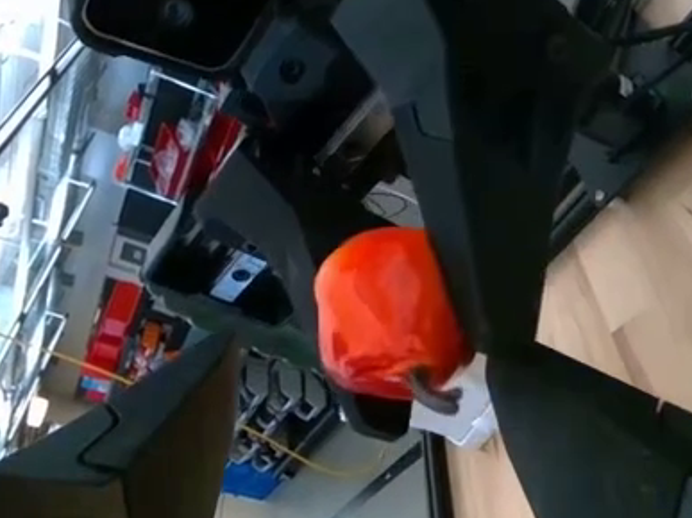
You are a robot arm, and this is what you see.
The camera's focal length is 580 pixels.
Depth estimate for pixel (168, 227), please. 181 millimeters
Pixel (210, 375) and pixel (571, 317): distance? 510 millimeters
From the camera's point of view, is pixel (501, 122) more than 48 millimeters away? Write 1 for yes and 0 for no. 1
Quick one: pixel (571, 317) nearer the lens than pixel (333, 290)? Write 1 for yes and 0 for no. 0
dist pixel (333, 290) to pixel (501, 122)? 46 millimeters
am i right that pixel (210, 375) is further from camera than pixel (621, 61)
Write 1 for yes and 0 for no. 0
